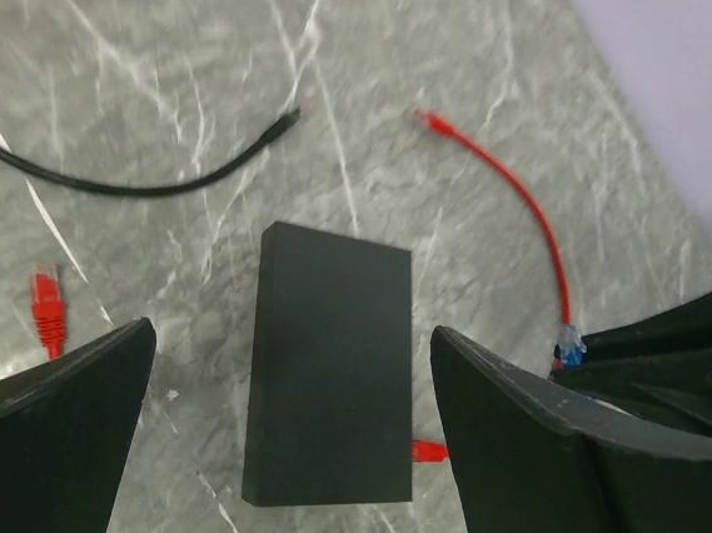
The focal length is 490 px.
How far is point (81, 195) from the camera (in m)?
0.271
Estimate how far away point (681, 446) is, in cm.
6.3
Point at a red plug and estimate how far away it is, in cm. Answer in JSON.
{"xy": [49, 310], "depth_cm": 24.2}
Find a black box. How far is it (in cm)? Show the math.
Position in the image: (329, 411)
Edges: (327, 233), (327, 503)
Size in the image = 503 - 233 = 270 px
True size ≈ 15.6 cm
Depth = focal length · true size / size in the image = 490 · 15.6 / 270 = 28.3 cm
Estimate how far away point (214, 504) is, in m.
0.265
